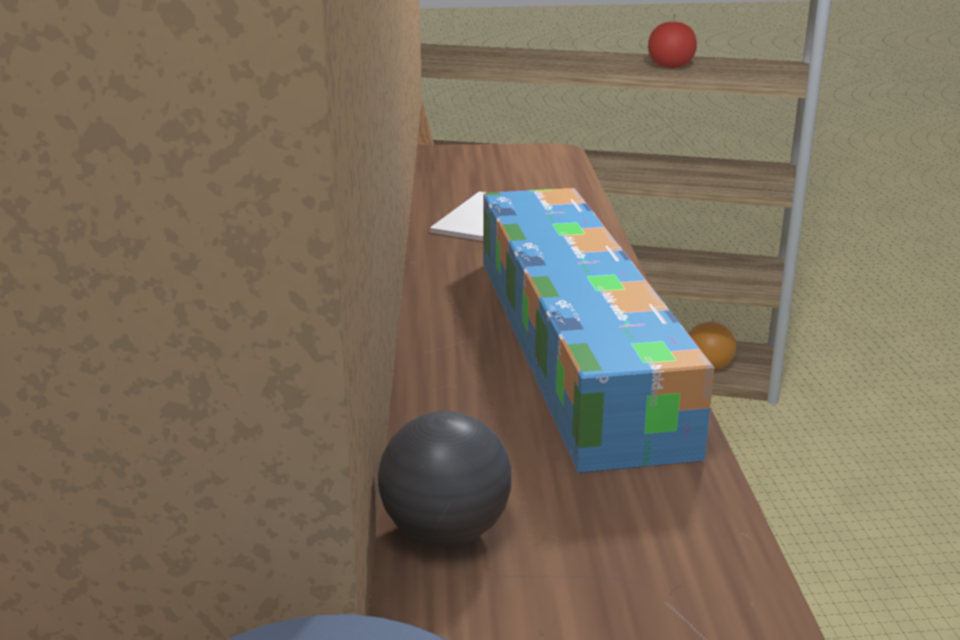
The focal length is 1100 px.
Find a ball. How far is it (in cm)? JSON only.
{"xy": [444, 478], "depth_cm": 30.9}
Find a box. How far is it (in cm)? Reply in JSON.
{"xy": [595, 335], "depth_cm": 37.8}
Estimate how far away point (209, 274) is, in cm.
23.3
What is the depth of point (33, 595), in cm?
26.8
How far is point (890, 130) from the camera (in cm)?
304.3
